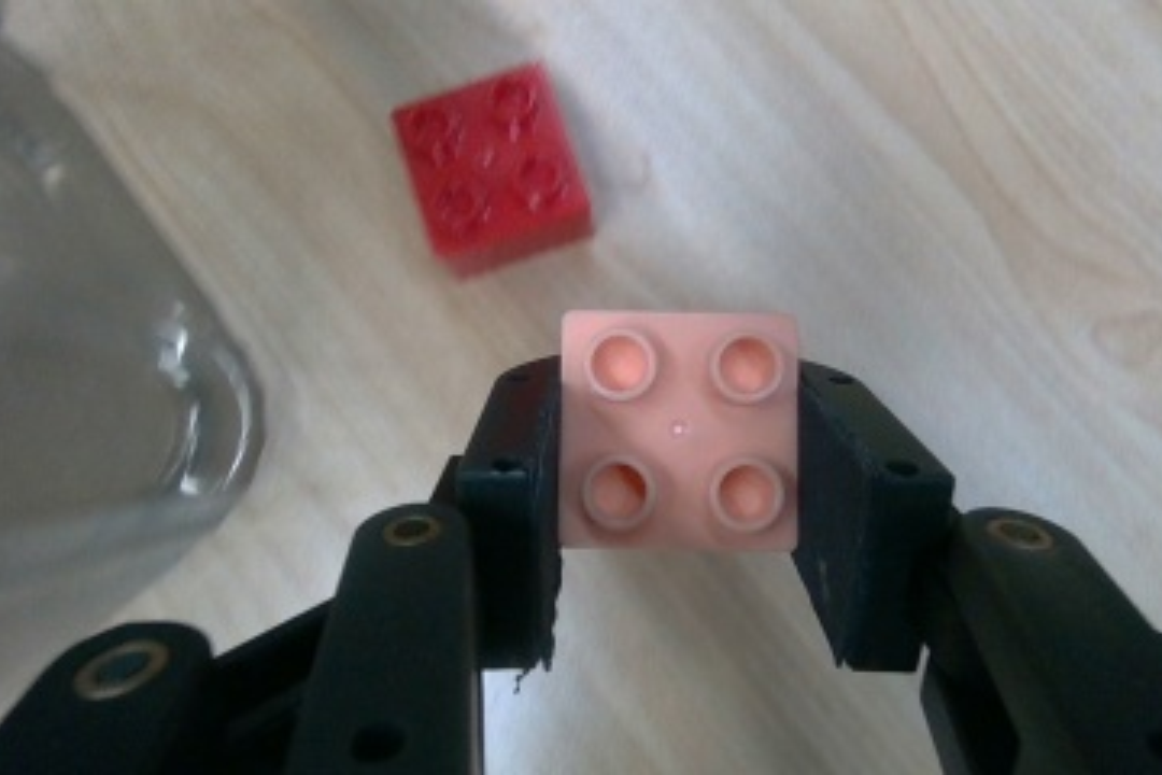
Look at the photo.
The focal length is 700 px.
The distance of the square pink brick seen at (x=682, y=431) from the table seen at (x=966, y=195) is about 9.4 cm.
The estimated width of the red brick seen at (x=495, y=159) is 3.1 cm.
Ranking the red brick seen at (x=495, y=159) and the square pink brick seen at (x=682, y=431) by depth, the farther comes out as the red brick.
